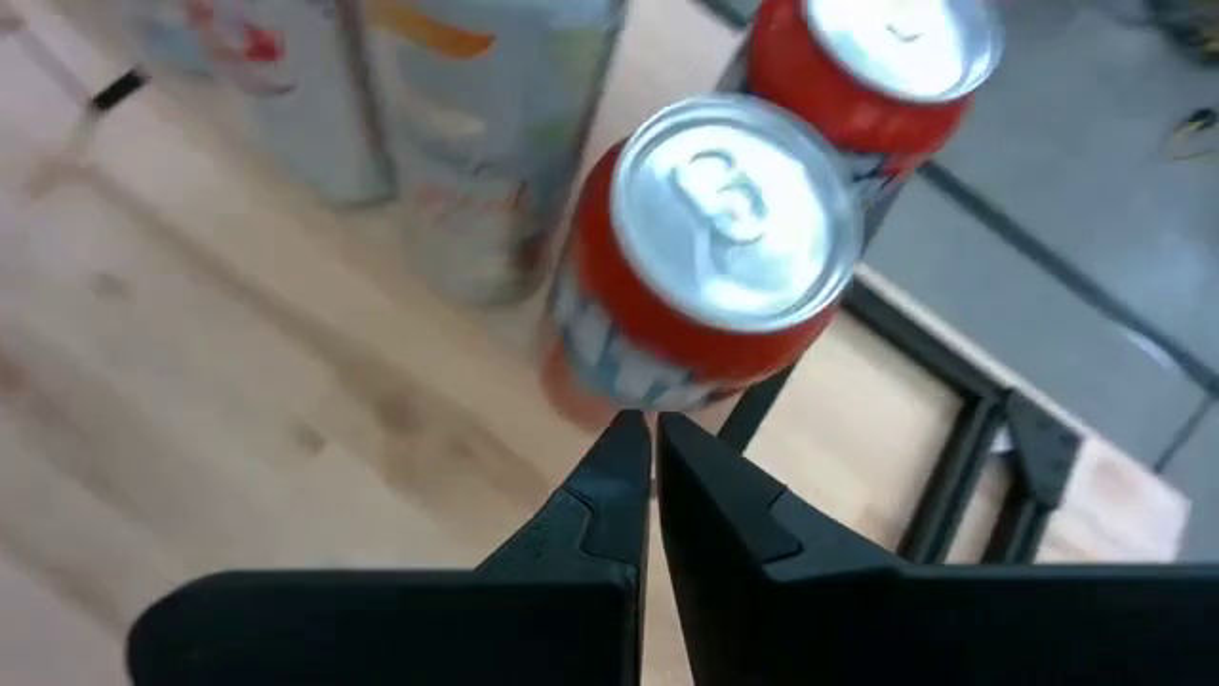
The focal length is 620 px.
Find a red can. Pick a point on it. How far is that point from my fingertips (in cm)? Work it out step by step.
Where the fingertips would meet: pixel (666, 443), depth ≈ 10.9 cm
Red can: pixel (713, 254), depth ≈ 12.5 cm
Forward = object depth - fingertip depth = 12.5 - 10.9 = 1.6 cm
Right of the fingertips ≈ 1.1 cm
Down from the fingertips ≈ -3.5 cm
Distance = √(forward² + right² + down²) = √(1.6² + 1.1² + (-3.5)²) = 4.0 cm
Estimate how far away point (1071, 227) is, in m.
1.63
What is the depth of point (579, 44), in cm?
11.8
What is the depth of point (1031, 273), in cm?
156.6
